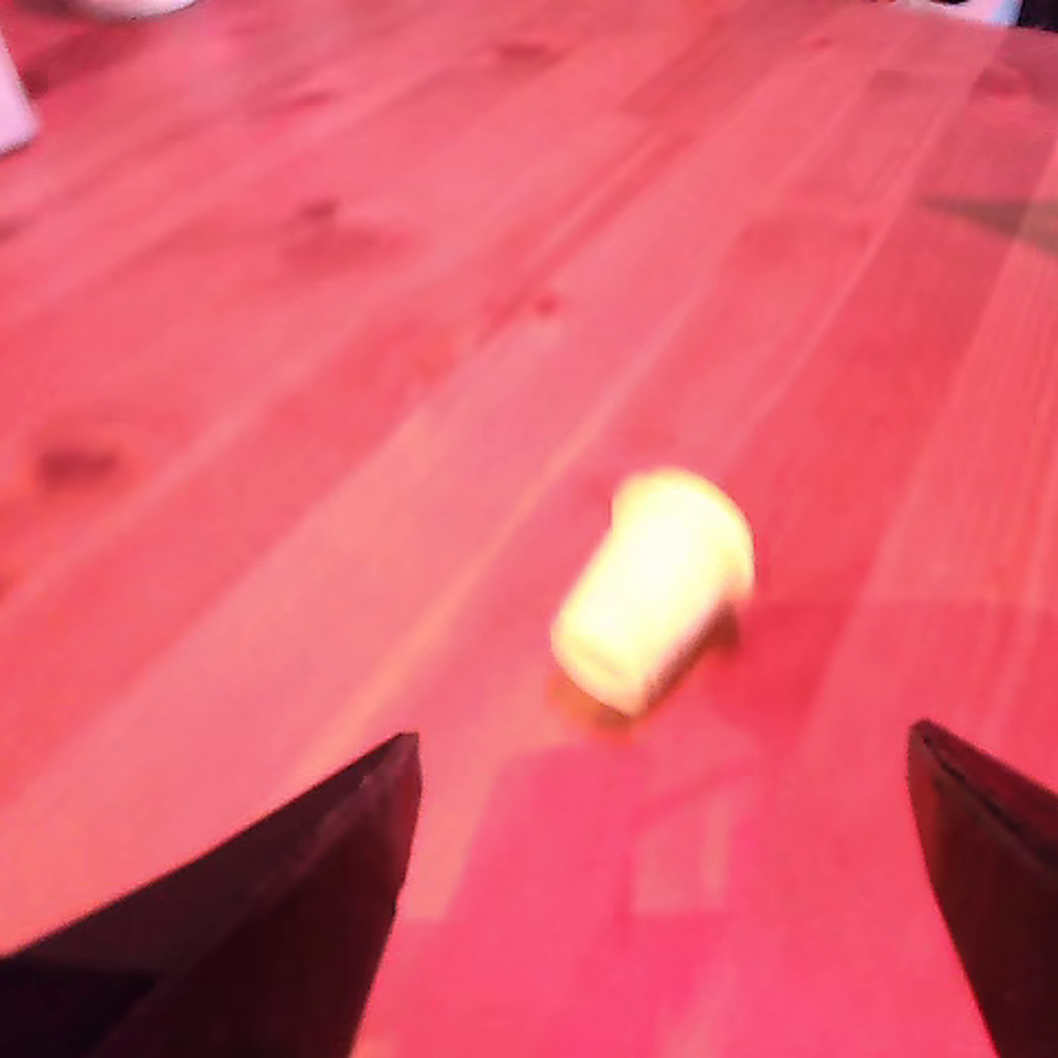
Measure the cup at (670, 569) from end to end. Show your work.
Real size ~ 5.3 cm
Edges: (604, 701), (712, 486)
Size in the image = sqrt((712 - 604)**2 + (701 - 486)**2) = 241 px
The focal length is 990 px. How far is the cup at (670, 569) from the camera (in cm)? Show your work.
Depth = focal length * real size / size in the image = 990 * 5.3 / 241 = 21.8 cm
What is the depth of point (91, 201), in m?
0.381
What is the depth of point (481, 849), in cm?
19.6
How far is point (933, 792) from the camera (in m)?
0.116
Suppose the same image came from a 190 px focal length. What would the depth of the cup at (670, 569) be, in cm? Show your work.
Depth = focal length * real size / size in the image = 190 * 5.3 / 241 = 4.2 cm
